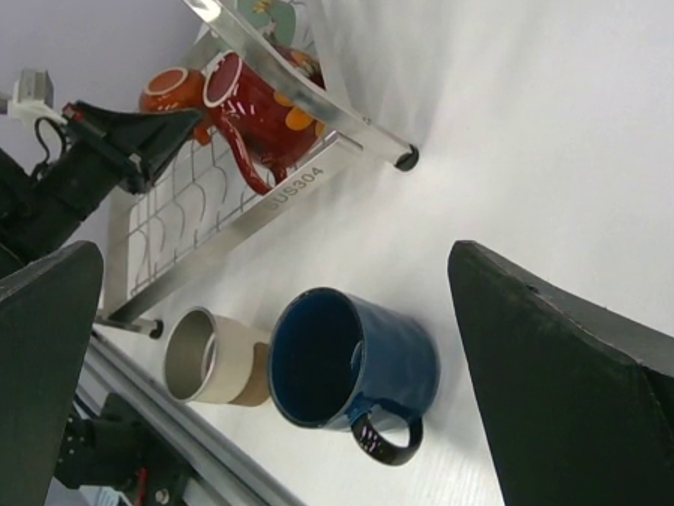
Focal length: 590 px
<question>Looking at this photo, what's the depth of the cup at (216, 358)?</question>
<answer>It's about 46.1 centimetres away.</answer>
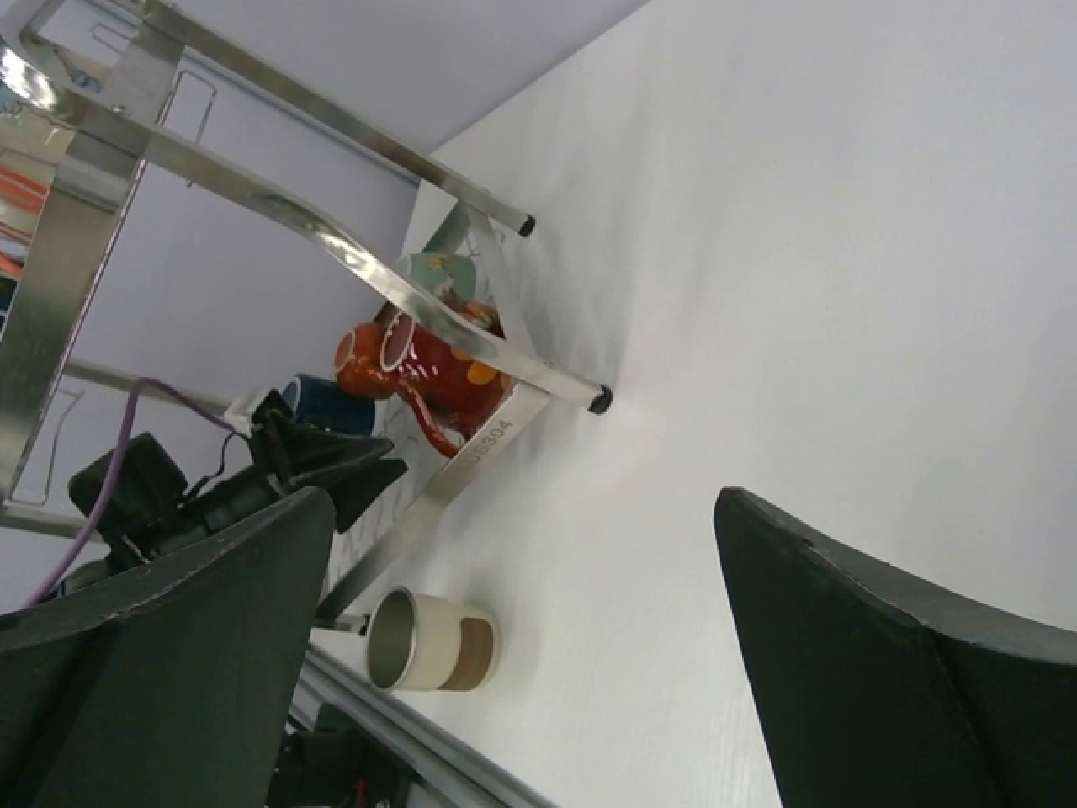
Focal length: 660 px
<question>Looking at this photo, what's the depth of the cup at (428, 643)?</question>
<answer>It's about 48.1 centimetres away.</answer>
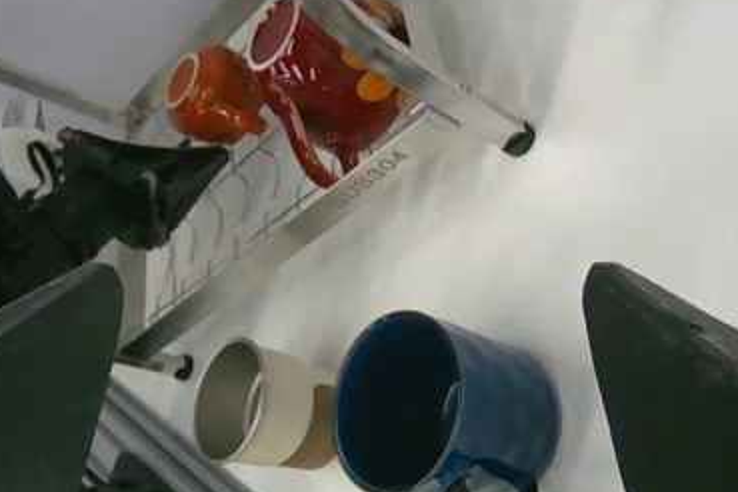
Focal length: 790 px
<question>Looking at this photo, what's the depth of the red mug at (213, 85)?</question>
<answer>It's about 48.7 centimetres away.</answer>
